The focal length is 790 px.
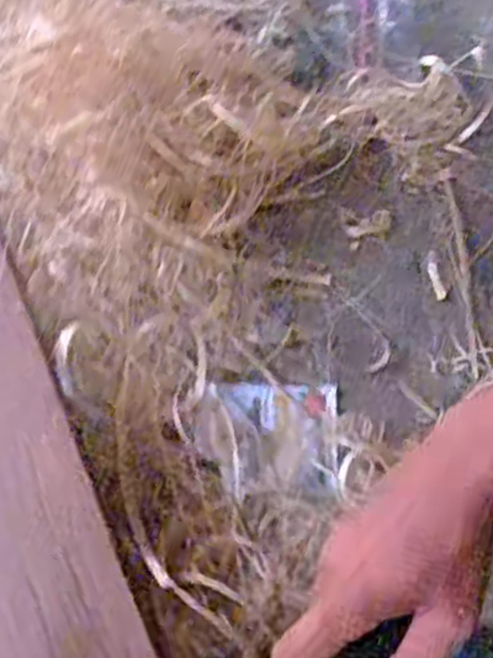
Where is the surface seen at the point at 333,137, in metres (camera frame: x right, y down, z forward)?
(0.083, -0.184, 0.742)

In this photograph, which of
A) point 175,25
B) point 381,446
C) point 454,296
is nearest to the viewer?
point 381,446

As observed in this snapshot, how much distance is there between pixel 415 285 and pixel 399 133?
0.155 meters

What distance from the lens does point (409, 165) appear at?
0.748m

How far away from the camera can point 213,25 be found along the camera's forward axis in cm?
80.0

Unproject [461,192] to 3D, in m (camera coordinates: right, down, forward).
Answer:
(0.207, -0.130, 0.737)

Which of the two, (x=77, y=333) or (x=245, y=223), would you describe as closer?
(x=77, y=333)

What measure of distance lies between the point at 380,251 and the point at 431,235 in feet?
0.169

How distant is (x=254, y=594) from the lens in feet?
1.928

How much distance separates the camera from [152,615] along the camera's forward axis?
563mm

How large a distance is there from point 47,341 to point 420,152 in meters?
0.382

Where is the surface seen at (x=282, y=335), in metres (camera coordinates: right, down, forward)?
(0.032, 0.004, 0.685)

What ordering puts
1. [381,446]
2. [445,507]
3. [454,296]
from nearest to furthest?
[445,507]
[381,446]
[454,296]

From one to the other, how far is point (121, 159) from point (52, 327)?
5.68 inches

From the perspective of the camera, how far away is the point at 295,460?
64.0 cm

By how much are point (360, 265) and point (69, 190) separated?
263 mm

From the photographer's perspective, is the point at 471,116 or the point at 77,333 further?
the point at 471,116

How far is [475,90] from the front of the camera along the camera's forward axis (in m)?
0.749

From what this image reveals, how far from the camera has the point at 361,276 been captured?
71.6 centimetres

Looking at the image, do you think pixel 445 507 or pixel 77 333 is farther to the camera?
pixel 77 333

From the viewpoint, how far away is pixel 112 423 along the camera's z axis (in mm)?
636

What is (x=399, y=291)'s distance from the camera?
2.315ft

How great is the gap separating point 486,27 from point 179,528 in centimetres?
60.0
